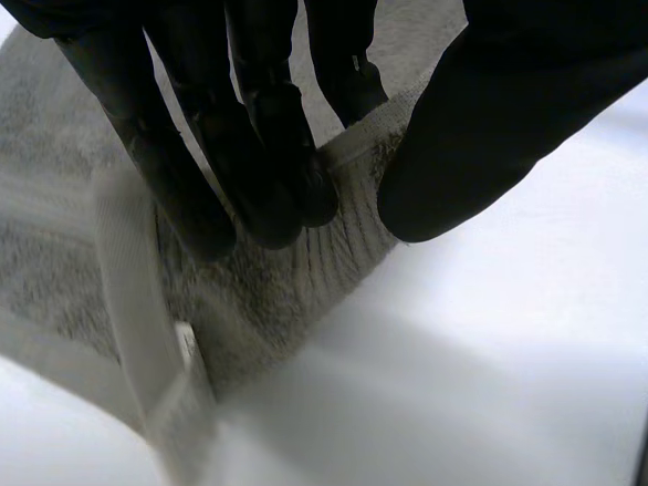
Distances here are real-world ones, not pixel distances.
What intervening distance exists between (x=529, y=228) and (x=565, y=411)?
105 mm

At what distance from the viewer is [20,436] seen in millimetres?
247

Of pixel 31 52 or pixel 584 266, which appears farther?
pixel 31 52

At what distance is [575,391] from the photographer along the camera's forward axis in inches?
8.98

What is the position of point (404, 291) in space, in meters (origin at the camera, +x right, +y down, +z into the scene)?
(0.047, 0.029, 0.256)

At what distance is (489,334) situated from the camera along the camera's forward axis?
243 mm

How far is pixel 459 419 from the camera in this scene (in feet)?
0.747

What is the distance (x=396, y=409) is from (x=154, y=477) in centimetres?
13.9

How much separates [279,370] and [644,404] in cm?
19.5

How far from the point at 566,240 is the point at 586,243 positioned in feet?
0.037

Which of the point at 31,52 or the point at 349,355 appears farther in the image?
the point at 31,52

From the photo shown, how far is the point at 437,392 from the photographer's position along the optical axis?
23.3cm

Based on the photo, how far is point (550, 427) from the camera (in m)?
0.223

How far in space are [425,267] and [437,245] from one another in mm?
16

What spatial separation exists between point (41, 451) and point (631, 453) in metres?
0.320

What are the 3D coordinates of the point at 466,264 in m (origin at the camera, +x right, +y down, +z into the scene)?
(0.085, 0.013, 0.260)

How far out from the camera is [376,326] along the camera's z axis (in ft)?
0.817

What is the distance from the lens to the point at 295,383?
0.241 metres

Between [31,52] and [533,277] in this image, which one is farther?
[31,52]

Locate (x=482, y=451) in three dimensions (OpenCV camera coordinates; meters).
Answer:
(0.083, 0.108, 0.222)

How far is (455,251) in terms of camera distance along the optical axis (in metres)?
0.263
